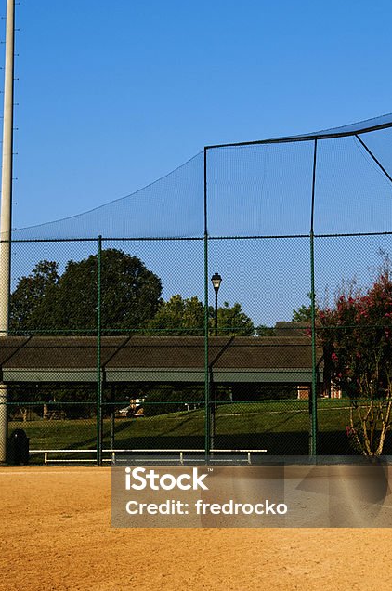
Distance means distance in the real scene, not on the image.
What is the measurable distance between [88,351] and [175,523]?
916 cm

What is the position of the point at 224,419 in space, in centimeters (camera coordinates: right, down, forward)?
(92, 404, 3024)

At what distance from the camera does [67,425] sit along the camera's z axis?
26200 mm

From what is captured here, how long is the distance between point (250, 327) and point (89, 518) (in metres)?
8.99

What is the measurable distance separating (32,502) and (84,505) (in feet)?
3.09

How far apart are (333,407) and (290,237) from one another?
13.6ft

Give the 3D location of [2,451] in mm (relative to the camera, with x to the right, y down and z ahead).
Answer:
(-4068, 3269, 19389)

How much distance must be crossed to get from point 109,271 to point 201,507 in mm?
8821

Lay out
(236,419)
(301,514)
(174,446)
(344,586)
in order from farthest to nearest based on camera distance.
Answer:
1. (236,419)
2. (174,446)
3. (301,514)
4. (344,586)

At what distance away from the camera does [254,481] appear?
532 inches

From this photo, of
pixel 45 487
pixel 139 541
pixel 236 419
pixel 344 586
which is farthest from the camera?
pixel 236 419

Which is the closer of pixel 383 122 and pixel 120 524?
pixel 120 524

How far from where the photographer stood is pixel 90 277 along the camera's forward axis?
20.3 meters

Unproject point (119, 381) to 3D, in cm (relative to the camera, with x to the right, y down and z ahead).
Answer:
(-162, 182, 1959)

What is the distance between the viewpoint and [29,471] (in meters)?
17.9

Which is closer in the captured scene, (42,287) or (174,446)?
(42,287)

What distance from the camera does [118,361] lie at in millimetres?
19666

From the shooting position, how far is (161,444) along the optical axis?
80.8 feet

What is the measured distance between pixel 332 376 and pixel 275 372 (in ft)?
6.06

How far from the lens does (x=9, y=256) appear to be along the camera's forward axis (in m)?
20.1

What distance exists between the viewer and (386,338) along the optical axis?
799 inches

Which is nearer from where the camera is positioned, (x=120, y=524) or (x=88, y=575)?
(x=88, y=575)

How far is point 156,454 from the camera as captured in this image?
19696 millimetres
